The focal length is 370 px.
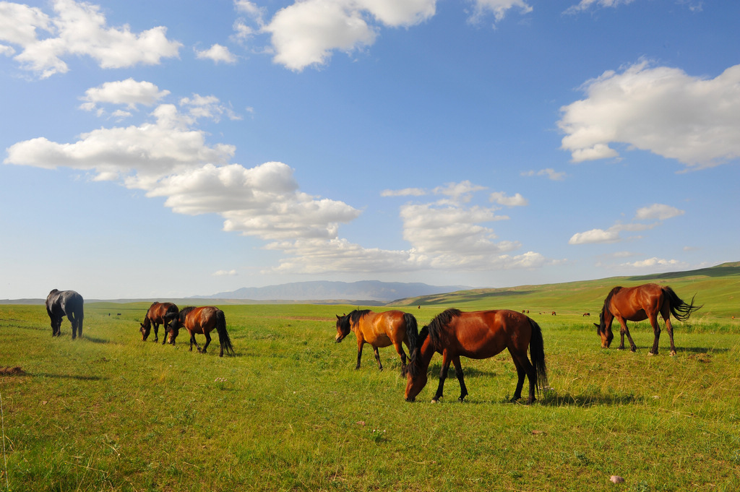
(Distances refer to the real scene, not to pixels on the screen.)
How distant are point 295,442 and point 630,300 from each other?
1491 cm

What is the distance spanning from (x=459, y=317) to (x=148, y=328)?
1875 cm

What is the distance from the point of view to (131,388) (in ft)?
32.9

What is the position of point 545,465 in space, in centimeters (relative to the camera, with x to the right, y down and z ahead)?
(296, 371, 630)

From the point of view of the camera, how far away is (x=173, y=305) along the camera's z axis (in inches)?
813

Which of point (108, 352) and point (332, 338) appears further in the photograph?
point (332, 338)

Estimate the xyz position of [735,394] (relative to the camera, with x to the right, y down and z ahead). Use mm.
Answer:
(9827, 4005, 10039)

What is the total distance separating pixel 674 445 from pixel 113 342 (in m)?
21.3

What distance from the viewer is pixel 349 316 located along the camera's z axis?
17078 millimetres

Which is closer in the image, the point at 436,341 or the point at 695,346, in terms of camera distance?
the point at 436,341

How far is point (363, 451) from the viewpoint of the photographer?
675 cm

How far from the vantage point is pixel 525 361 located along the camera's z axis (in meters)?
9.91

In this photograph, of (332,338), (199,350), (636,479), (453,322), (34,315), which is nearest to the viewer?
(636,479)

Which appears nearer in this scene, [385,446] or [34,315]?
[385,446]

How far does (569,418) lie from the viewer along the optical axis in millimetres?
8430

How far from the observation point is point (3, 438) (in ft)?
19.5

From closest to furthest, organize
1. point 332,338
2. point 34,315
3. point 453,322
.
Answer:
point 453,322 → point 332,338 → point 34,315

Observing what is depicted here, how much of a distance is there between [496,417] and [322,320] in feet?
113

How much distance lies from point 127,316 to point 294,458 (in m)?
42.3

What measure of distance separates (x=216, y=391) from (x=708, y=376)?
14548mm

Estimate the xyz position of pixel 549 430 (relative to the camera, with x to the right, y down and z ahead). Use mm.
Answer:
(3737, 3835, 7766)

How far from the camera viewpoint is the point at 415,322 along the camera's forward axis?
13445 mm

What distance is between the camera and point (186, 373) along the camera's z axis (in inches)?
488
